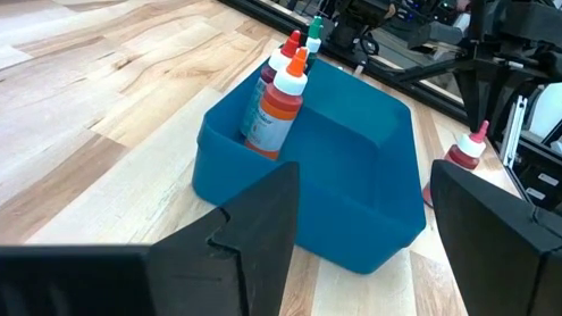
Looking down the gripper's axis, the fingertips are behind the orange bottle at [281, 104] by 0.209 metres.
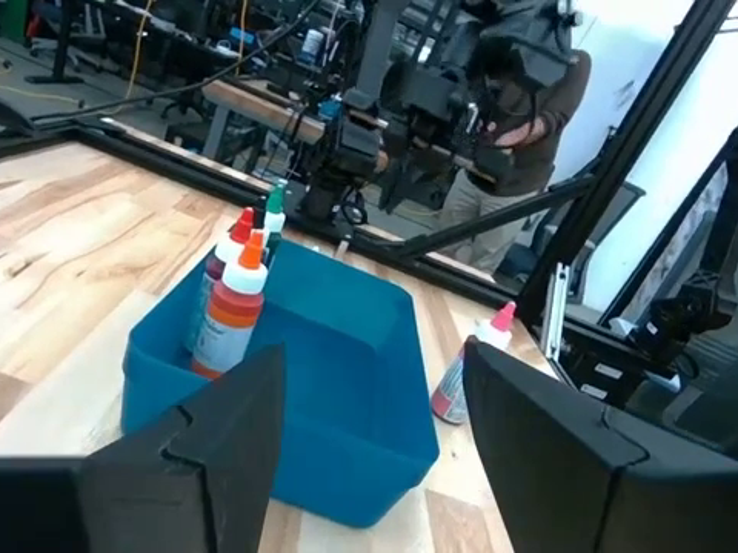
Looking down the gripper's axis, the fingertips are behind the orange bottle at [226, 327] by 0.203 metres.
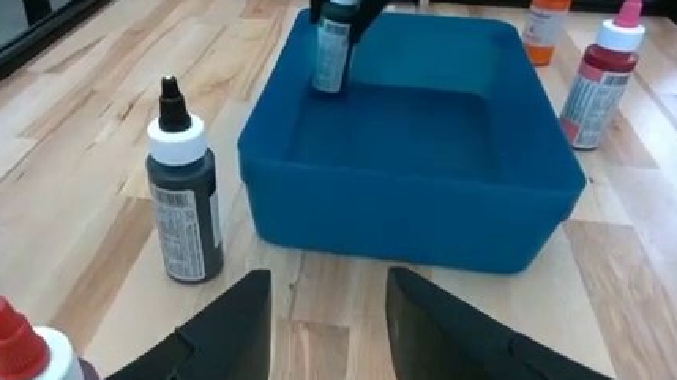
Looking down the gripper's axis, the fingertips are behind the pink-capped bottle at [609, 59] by 0.279 metres.
